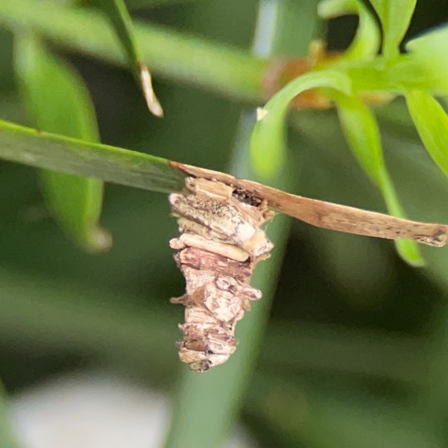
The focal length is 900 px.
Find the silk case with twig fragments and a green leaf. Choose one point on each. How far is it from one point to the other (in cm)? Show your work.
Silk case with twig fragments: pixel (216, 265), depth ≈ 5.6 cm
Green leaf: pixel (70, 120), depth ≈ 7.4 cm
Gap across the image ≈ 1.6 cm
Depth gap = 7.4 - 5.6 = 1.8 cm
Straight-line distance = √(gap across the image² + depth gap²) = √(1.6² + 1.8²) = 2.4 cm
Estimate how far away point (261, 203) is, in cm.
5.6
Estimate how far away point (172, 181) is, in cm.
5.5
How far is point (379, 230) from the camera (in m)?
0.053
